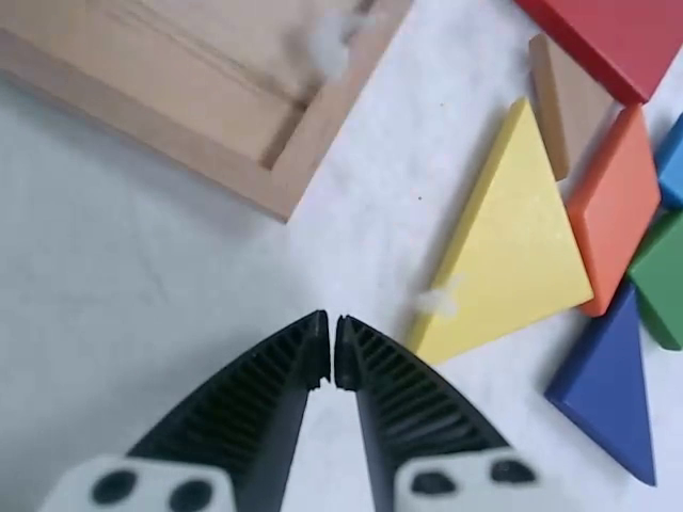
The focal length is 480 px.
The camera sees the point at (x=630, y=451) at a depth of 17.2 centimeters.
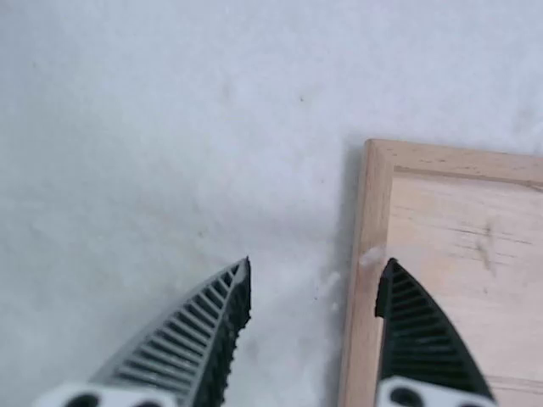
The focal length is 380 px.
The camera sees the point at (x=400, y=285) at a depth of 11.4 centimeters.
